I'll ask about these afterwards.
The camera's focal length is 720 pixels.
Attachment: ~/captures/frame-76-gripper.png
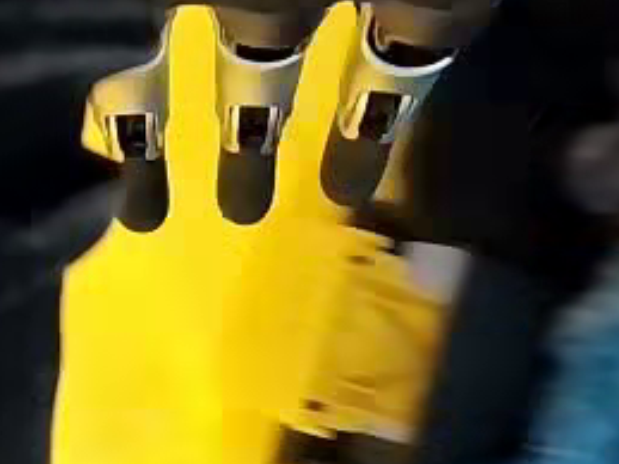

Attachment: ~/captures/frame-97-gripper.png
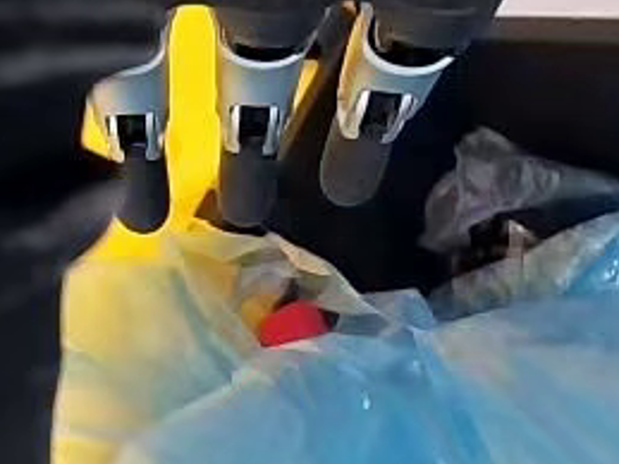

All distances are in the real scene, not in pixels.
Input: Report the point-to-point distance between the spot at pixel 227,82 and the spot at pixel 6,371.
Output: Estimated: 92 millimeters.
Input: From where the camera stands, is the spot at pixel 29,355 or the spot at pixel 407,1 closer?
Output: Closer: the spot at pixel 29,355
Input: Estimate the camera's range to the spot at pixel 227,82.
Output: I'd say 139 millimeters.
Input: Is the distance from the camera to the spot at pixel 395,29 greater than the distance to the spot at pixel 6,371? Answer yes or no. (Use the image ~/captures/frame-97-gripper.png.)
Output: Yes.
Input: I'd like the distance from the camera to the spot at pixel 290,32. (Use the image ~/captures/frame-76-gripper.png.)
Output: It's 116 millimeters away.
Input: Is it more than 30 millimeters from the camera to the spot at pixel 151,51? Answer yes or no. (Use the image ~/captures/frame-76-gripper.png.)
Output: Yes.
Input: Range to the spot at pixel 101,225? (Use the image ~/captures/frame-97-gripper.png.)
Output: About 63 millimeters.
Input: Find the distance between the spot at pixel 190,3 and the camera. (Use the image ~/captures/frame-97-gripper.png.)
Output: Its depth is about 79 millimeters.
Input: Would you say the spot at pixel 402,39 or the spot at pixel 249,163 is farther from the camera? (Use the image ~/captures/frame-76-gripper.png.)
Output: The spot at pixel 249,163 is further.
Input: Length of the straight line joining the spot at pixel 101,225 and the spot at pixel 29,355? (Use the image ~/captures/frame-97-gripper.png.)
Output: My estimate is 13 millimeters.
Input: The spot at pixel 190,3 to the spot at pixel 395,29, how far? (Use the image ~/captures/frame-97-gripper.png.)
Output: Somewhere around 49 millimeters.
